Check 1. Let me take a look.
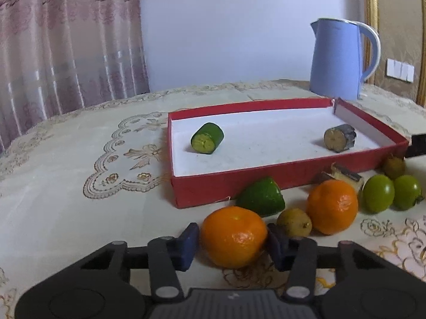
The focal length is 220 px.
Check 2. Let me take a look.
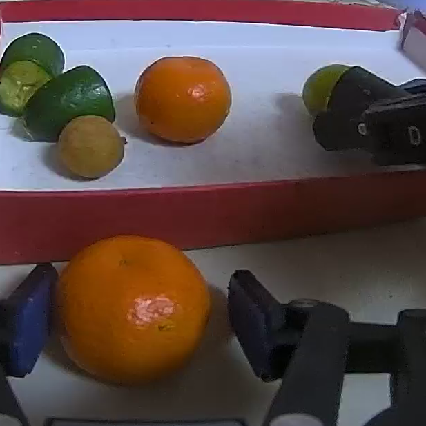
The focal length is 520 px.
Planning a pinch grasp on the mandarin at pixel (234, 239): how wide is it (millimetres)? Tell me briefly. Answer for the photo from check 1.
Close to 40 mm.

